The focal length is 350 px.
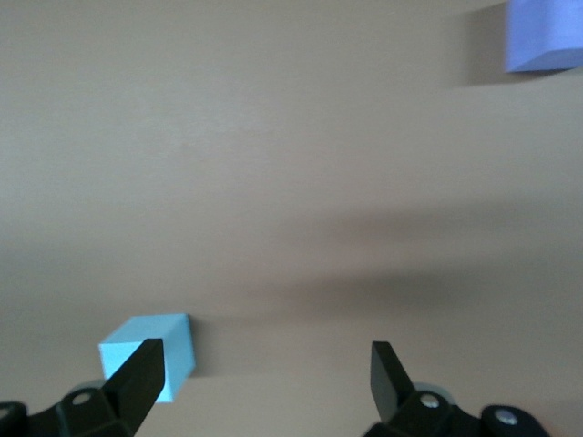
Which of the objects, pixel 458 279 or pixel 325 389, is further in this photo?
pixel 325 389

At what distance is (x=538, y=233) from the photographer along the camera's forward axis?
33.6cm

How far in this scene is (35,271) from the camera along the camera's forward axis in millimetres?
372

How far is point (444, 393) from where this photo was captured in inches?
14.43

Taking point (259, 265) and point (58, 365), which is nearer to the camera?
point (259, 265)

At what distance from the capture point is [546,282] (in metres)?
0.343

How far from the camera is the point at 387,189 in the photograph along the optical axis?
0.339 meters

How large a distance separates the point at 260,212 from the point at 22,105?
25.9 centimetres

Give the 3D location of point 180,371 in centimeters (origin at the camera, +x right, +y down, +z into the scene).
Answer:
(-11.2, 15.1, 34.7)

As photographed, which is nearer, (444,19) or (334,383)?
(444,19)

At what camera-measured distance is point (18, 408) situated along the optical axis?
0.108 m

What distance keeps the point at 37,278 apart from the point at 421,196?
1.332 ft

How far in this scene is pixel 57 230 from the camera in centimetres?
36.3

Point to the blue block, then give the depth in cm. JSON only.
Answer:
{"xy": [178, 349], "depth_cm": 34.6}

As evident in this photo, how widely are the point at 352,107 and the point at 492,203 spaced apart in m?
0.161

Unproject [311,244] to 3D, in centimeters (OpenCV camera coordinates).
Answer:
(1.7, 2.4, 35.1)

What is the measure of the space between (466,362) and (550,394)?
3.62 inches

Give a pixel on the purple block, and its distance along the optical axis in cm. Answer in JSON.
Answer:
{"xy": [545, 35], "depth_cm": 25.8}

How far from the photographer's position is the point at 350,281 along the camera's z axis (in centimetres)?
35.4
